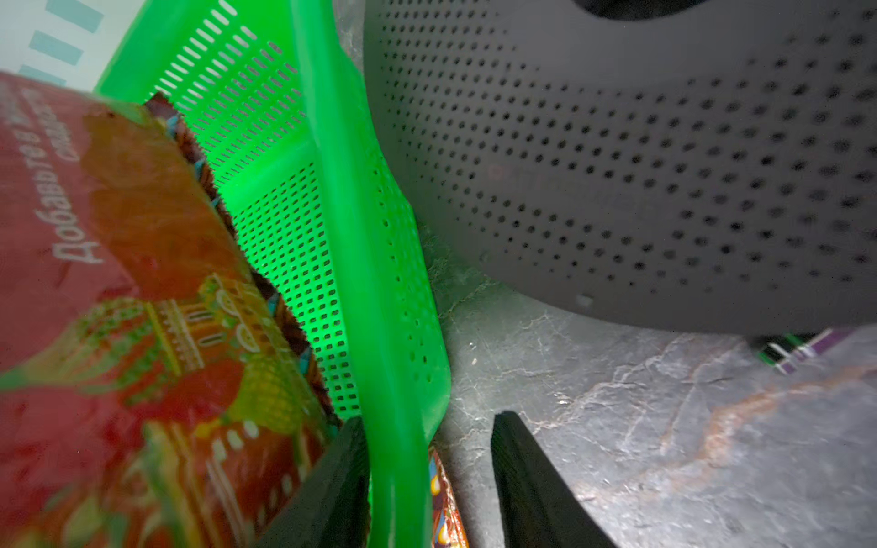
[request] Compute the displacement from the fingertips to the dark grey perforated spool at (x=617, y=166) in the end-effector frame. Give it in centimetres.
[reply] right by 5, up by 7, forward by 2
